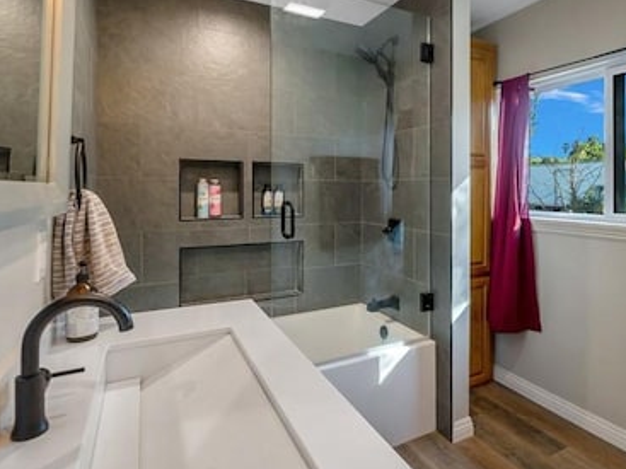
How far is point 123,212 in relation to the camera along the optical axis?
7.52ft

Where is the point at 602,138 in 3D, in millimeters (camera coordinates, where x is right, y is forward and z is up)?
(1669, 1979, 556)

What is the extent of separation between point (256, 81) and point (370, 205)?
1.15 metres

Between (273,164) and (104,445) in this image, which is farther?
(273,164)

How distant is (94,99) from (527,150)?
2.58m

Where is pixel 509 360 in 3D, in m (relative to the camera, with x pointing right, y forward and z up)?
(1.33, 2.53, -0.82)

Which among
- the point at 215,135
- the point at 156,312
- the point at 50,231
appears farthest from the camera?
the point at 215,135

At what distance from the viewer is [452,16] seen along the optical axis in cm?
186

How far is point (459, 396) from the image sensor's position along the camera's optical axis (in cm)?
211

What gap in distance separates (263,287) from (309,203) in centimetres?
66

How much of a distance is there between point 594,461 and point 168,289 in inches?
96.3

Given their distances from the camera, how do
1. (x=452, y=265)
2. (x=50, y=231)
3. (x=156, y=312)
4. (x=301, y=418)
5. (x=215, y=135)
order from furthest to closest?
1. (x=215, y=135)
2. (x=452, y=265)
3. (x=156, y=312)
4. (x=50, y=231)
5. (x=301, y=418)

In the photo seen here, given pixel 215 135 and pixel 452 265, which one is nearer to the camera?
pixel 452 265

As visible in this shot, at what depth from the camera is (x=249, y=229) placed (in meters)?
2.59

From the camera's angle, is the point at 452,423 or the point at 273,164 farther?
the point at 273,164

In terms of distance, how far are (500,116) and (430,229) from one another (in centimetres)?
93

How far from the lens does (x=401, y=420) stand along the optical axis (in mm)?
2101

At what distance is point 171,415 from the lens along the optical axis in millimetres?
1137

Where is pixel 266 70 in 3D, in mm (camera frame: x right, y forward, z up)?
(-300, 2490, 1140)

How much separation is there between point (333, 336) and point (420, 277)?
2.41 ft

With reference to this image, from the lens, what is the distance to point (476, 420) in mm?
2234

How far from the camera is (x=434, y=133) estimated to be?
2.08 meters

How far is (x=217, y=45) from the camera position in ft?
7.75
